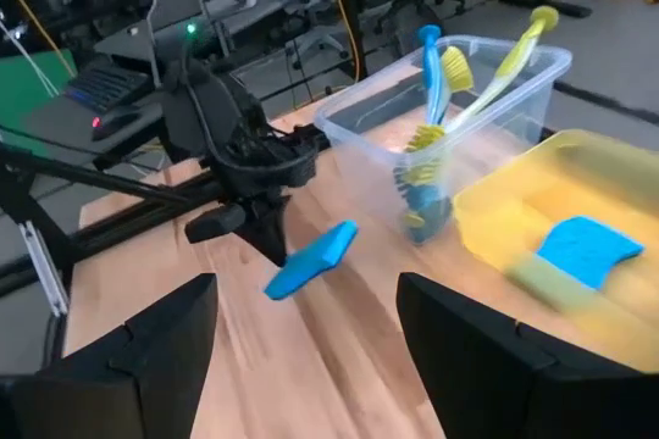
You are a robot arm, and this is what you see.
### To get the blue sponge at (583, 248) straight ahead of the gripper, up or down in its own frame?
down

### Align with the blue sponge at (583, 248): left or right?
right

